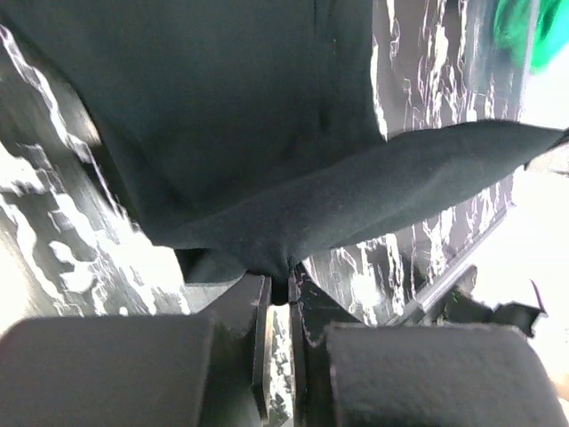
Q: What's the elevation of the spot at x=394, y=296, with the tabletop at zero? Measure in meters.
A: 0.00 meters
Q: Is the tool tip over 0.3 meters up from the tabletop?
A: nope
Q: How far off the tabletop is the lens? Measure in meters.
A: 0.25 meters
